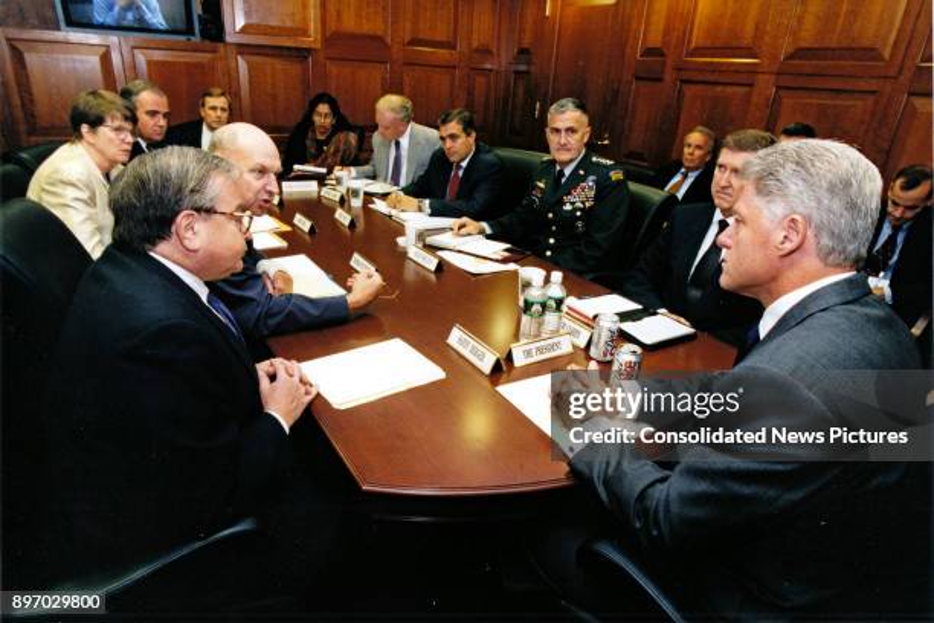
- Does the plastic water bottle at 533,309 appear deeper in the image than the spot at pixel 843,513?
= Yes
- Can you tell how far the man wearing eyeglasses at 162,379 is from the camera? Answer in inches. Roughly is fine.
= 46
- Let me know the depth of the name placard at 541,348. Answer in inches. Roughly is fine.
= 65
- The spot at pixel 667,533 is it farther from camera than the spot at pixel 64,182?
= No
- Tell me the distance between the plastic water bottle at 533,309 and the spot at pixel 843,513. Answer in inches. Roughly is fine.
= 35
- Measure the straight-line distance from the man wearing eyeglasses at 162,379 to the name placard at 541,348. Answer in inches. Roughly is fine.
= 36
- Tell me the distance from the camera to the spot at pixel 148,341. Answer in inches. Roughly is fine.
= 45
